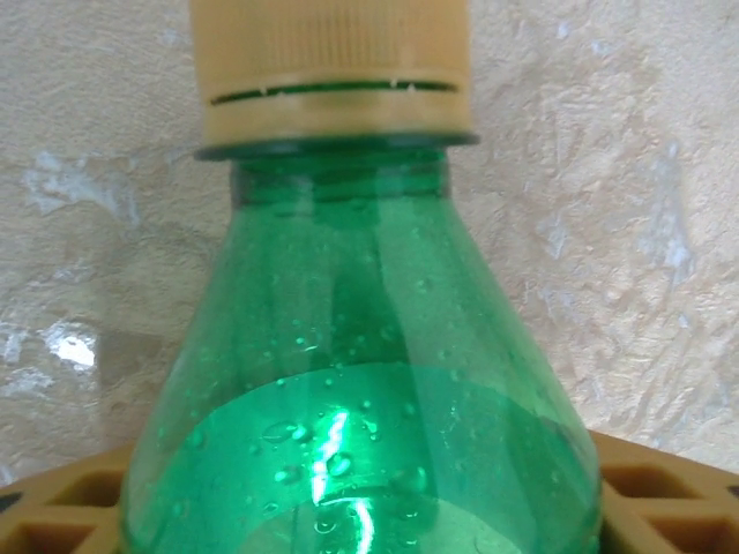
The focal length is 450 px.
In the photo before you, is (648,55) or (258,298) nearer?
(258,298)

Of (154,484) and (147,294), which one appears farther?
(147,294)

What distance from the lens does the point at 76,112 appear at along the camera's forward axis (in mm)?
73

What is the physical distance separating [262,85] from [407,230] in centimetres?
2.8

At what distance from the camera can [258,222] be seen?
0.066 metres

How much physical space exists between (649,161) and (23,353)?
13.3 cm

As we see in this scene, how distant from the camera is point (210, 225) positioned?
82mm

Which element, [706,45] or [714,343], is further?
[714,343]

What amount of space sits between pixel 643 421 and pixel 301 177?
11.4 centimetres

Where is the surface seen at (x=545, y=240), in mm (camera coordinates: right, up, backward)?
(40, 7, -99)

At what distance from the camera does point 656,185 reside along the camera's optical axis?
10.2 cm

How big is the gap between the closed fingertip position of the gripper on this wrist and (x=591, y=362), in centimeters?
5.9

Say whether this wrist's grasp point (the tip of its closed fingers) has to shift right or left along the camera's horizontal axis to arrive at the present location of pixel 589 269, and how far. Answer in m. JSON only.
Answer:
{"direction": "right", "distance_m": 0.051}

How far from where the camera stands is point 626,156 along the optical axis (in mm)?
98

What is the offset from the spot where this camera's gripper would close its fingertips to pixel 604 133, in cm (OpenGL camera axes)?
(5.0, 6.4, -0.2)

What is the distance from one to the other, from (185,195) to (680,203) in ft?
0.357

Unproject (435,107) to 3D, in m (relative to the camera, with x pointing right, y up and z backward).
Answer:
(0.010, 0.024, -0.065)

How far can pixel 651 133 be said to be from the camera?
9.8 cm

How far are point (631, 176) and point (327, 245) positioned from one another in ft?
0.252

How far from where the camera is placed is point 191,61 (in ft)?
0.245

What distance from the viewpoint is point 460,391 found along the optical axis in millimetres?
57

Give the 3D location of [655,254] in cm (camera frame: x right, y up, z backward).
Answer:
(6.9, 0.5, -10.7)

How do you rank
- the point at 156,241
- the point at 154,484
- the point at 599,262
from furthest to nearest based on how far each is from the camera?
the point at 599,262, the point at 156,241, the point at 154,484

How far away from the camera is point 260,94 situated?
0.201 feet

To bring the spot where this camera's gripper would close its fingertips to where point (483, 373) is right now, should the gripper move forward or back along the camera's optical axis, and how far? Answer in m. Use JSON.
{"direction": "back", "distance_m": 0.034}

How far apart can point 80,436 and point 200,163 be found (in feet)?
0.190

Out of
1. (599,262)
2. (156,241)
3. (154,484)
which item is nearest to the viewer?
(154,484)
